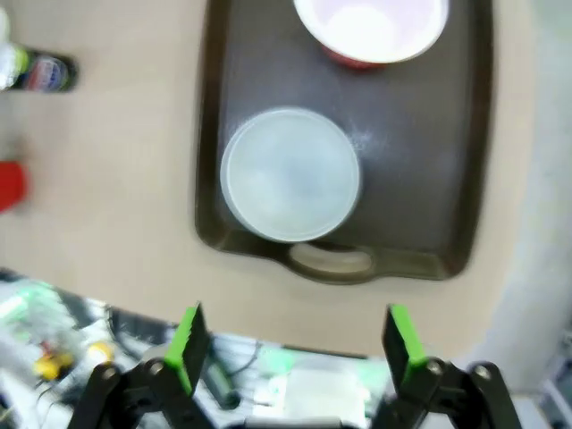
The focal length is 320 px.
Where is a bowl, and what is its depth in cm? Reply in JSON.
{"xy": [290, 174], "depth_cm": 31.7}
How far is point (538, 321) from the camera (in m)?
1.24
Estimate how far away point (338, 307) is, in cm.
36.0
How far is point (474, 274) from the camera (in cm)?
33.1
